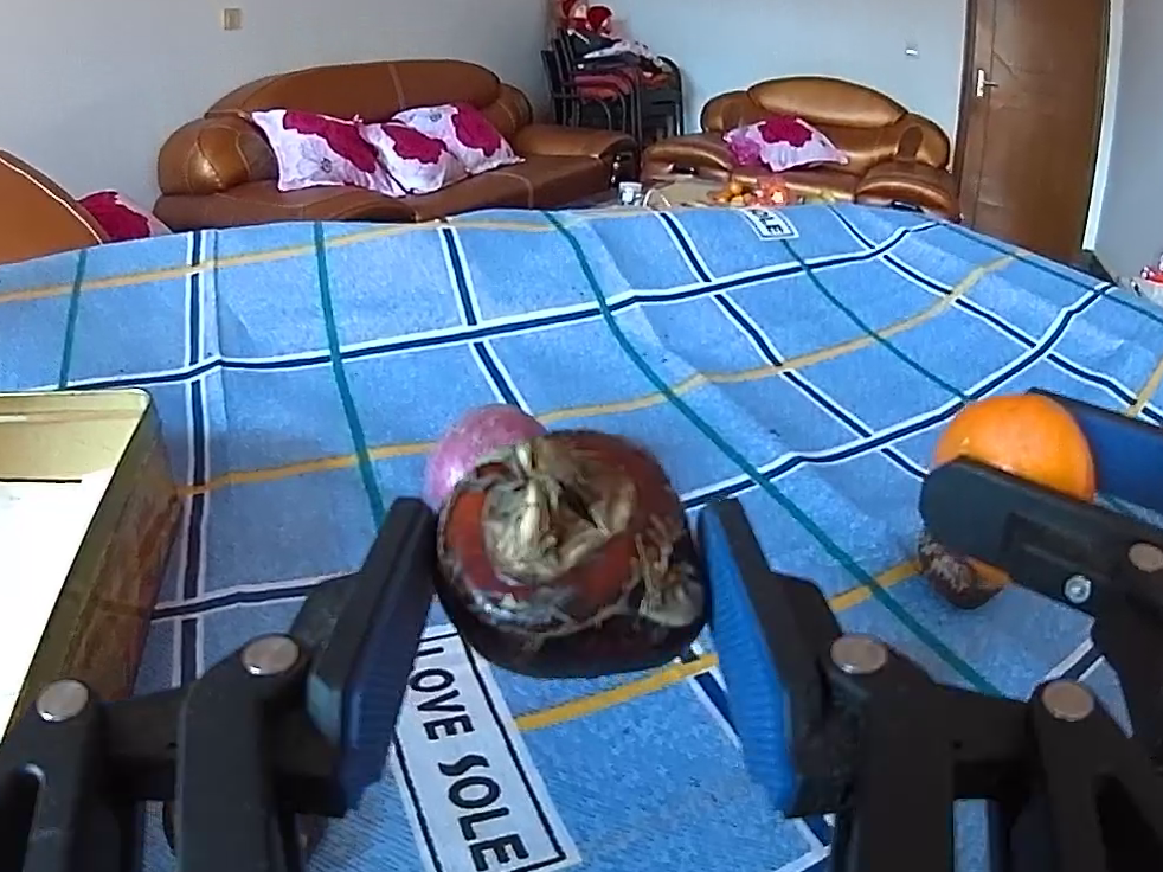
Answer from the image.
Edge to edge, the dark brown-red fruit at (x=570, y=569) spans 3.9 centimetres.
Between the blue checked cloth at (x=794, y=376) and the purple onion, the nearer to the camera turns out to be the purple onion.
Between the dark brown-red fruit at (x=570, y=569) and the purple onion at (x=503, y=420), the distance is 15.6 centimetres.
